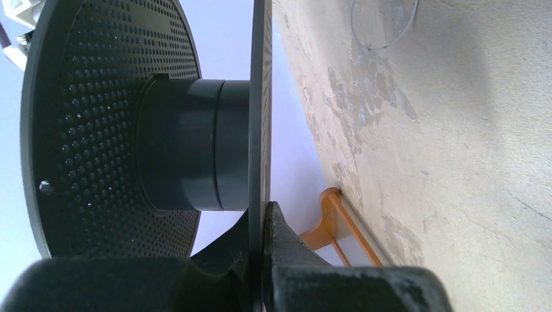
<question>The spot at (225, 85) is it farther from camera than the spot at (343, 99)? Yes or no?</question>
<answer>No.</answer>
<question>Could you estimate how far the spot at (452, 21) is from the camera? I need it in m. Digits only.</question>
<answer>0.180</answer>
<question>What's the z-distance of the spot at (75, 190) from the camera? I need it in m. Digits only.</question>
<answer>0.097</answer>
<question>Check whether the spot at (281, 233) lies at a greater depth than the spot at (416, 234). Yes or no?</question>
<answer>No.</answer>
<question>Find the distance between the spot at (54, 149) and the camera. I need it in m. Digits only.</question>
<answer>0.088</answer>
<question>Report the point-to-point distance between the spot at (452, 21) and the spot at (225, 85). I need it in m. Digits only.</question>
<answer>0.153</answer>
